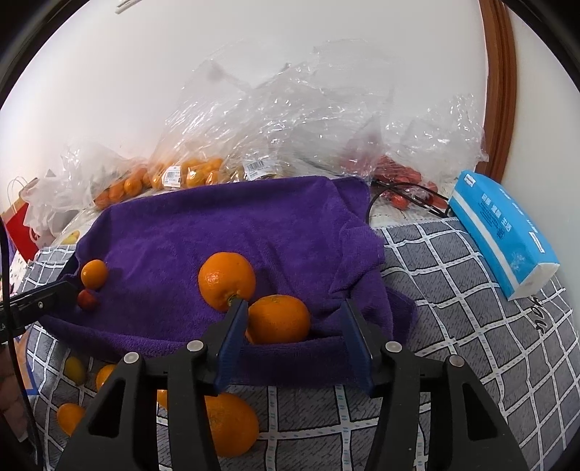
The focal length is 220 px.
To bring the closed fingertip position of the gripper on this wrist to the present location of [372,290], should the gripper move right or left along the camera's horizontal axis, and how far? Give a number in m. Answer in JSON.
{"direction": "right", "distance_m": 0.049}

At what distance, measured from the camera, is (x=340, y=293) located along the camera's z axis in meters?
0.16

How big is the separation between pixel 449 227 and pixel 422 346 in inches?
6.05

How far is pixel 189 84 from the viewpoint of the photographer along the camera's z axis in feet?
0.83

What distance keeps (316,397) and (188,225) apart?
23.1 centimetres

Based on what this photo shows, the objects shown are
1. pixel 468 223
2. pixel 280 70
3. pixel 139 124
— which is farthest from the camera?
pixel 139 124

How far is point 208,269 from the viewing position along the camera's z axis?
0.479 ft

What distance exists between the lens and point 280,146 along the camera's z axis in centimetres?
27.5

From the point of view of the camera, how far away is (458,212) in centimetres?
22.3

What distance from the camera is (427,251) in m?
0.20

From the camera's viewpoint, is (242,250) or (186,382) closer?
(186,382)

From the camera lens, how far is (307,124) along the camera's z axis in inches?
9.74

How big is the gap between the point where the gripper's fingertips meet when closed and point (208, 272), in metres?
0.07

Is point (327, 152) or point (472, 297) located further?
point (327, 152)

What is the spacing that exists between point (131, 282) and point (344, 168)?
0.29 m

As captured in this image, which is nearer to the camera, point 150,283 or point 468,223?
point 150,283

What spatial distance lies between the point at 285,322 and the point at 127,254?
0.22 metres

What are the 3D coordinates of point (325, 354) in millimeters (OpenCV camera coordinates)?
(16, 57, 108)

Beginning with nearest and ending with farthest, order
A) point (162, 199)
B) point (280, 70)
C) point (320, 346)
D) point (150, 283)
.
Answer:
point (320, 346)
point (150, 283)
point (162, 199)
point (280, 70)

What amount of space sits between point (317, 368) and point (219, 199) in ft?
0.74

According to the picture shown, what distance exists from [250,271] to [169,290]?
0.09m

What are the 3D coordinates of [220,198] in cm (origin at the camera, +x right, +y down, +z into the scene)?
(-9.1, -6.0, 26.3)

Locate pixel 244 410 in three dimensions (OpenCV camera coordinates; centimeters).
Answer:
(-2.6, 8.5, 9.2)

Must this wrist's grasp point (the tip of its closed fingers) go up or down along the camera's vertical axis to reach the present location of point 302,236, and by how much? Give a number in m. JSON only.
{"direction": "up", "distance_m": 0.047}

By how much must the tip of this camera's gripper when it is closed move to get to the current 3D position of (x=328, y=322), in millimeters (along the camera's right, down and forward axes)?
(21, 12, 8)

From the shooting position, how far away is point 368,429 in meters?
0.09

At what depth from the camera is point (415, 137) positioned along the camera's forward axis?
304 millimetres
